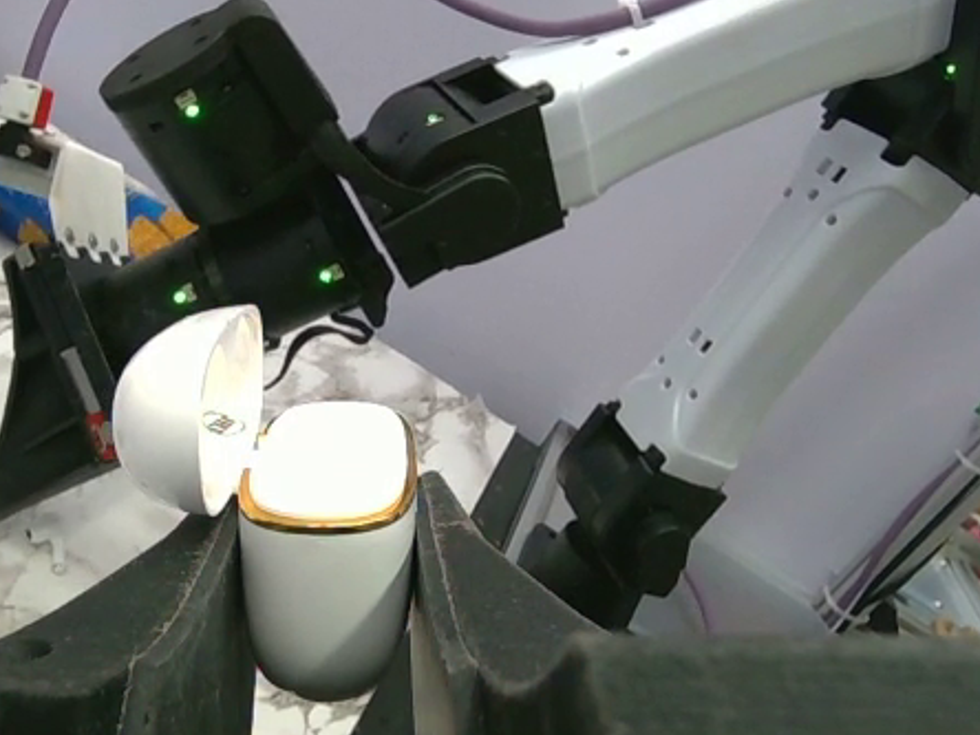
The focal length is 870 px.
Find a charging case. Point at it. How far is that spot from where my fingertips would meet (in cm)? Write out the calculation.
Where the fingertips would meet: pixel (337, 490), depth ~ 14.9 cm
Charging case: pixel (321, 482), depth ~ 10.8 cm
Ahead = object depth - fingertip depth = 10.8 - 14.9 = -4.1 cm
Right of the fingertips ~ 0.0 cm
Down from the fingertips ~ -0.6 cm
Distance = sqrt(ahead**2 + right**2 + down**2) = sqrt((-4.1)**2 + 0.0**2 + (-0.6)**2) = 4.1 cm
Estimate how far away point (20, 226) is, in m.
0.613
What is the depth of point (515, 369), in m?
0.834
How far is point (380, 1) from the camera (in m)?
0.771
